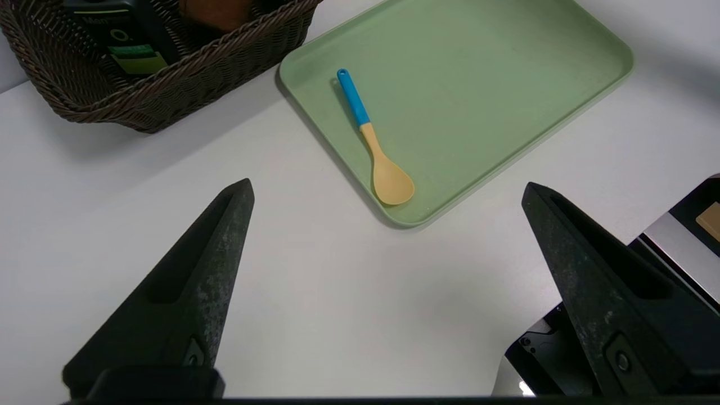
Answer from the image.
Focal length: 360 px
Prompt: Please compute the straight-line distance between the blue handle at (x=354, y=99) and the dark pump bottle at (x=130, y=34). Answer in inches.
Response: About 9.4 in

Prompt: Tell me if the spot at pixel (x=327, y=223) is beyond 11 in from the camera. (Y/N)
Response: Y

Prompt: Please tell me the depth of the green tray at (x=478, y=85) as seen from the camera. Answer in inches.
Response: About 17.4 in

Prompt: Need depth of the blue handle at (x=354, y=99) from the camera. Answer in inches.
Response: About 16.3 in

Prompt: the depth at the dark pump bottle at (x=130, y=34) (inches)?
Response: About 14.4 in

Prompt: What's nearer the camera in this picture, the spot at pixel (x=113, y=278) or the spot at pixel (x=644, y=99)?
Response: The spot at pixel (x=113, y=278)

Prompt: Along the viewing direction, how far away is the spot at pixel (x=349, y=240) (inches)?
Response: About 15.0 in

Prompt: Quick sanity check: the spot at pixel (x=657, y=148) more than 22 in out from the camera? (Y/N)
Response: N

